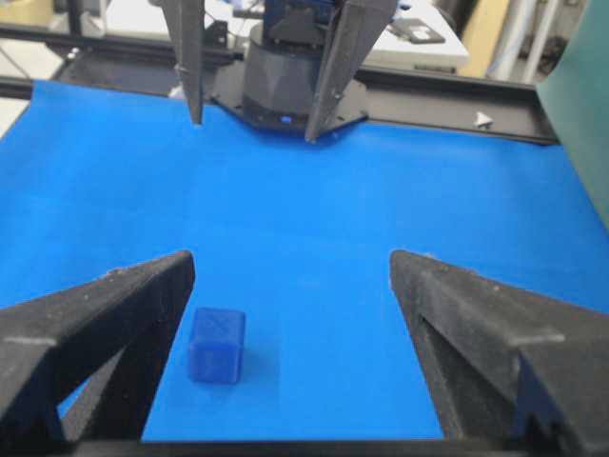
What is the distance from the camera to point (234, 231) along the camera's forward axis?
59.5cm

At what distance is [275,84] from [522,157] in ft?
1.030

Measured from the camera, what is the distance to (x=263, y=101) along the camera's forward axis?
74.5 cm

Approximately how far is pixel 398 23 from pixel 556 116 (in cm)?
39.0

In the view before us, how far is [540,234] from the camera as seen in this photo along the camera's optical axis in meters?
0.654

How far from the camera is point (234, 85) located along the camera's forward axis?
30.74 inches

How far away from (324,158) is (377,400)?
1.064 feet

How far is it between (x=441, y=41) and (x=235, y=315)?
79.0 centimetres

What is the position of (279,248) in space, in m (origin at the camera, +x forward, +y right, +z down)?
(0.588, -0.020, 0.011)

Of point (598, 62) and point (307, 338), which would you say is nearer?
point (307, 338)

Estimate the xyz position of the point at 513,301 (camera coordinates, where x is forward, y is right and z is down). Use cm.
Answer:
(10.2, 3.5, 1.1)

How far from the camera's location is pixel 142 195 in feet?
2.000

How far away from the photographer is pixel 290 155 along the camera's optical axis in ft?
2.324

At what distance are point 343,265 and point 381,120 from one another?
0.262 meters

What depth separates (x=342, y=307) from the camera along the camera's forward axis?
54.2 centimetres

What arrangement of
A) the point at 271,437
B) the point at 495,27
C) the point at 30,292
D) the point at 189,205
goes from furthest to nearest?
the point at 495,27, the point at 189,205, the point at 30,292, the point at 271,437

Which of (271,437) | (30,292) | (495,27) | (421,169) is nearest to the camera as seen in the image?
(271,437)

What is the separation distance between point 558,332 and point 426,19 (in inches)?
45.42

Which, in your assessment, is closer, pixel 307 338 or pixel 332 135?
pixel 307 338

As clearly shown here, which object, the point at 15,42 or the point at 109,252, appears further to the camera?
the point at 15,42

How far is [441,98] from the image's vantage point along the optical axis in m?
0.847

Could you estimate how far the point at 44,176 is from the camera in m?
0.605

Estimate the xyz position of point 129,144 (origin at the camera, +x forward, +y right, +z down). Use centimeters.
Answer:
(67.2, -18.5, -10.1)
